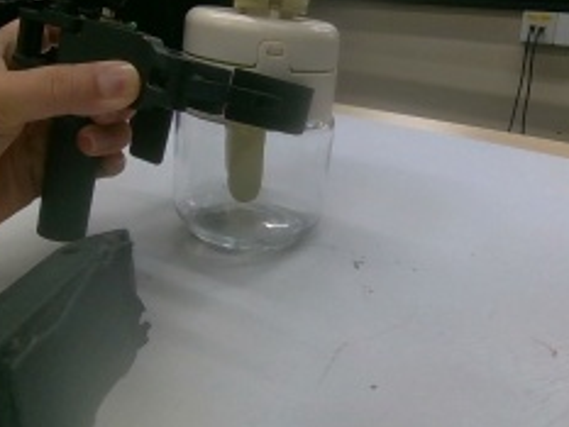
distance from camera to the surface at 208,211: 0.274 m
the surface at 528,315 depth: 0.230 m
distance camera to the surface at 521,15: 1.357 m
